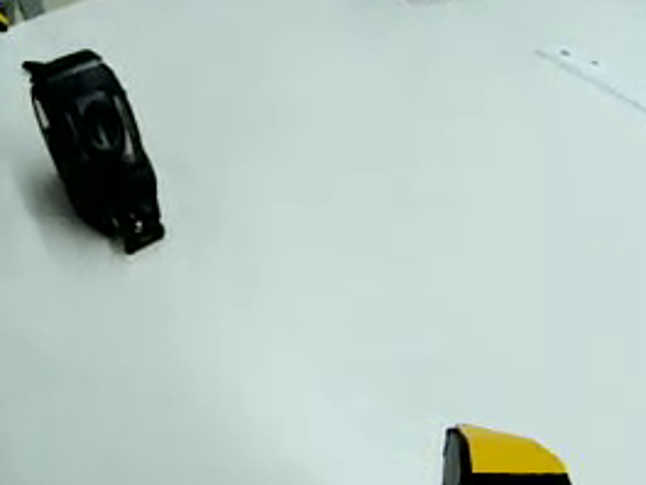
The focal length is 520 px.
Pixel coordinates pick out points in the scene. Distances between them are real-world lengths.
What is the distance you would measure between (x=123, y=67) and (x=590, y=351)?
41.1cm

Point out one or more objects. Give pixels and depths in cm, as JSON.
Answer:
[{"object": "tape measure", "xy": [91, 140], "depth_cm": 23.9}]

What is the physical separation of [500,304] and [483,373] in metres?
0.04

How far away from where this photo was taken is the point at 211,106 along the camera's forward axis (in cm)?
36.1

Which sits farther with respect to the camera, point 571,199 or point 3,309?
point 571,199

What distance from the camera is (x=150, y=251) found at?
0.853 ft

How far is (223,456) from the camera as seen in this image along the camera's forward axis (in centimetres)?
18.4

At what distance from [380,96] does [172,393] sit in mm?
260

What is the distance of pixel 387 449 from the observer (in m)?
0.19

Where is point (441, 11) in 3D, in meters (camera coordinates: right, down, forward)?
(0.137, -0.231, 0.498)

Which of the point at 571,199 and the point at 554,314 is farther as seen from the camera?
the point at 571,199

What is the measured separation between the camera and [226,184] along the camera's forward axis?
30.0cm

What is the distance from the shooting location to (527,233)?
0.896ft

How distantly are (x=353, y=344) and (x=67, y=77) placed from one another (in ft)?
0.64

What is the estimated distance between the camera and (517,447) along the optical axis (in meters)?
0.10

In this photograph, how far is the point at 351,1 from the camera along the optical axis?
1.696 feet

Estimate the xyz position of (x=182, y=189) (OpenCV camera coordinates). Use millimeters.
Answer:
(-83, -31, 297)

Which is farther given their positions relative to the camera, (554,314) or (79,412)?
(554,314)
